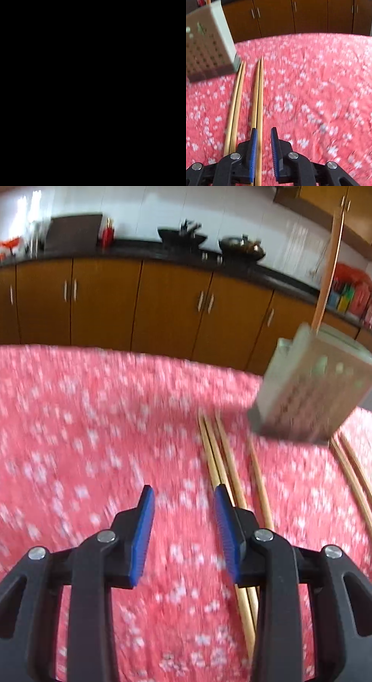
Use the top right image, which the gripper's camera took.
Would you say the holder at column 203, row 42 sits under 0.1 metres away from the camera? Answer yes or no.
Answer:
no
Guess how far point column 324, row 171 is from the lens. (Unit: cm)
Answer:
6.3 centimetres
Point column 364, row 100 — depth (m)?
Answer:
0.164 metres
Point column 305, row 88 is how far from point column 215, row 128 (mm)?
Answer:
145 millimetres
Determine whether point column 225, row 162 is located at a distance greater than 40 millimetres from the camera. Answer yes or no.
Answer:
yes
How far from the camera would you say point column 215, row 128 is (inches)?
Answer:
6.2 inches
